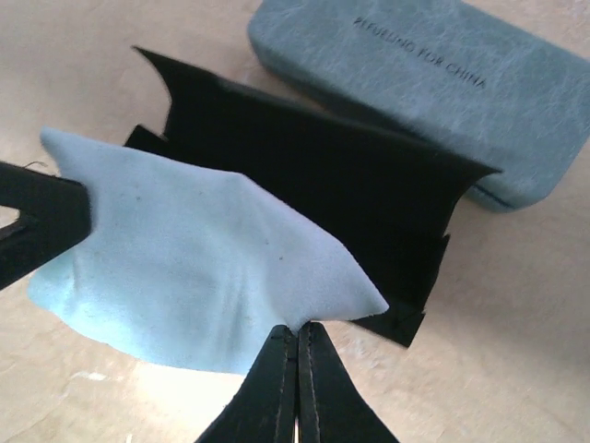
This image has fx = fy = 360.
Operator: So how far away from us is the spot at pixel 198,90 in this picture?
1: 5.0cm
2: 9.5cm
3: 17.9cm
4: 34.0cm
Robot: 3
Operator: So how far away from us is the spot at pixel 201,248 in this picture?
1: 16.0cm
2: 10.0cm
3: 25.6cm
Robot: 2
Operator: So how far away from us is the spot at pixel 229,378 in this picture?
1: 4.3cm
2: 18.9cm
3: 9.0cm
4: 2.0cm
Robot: 2
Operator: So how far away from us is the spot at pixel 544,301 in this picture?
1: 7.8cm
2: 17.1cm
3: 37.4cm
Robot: 2
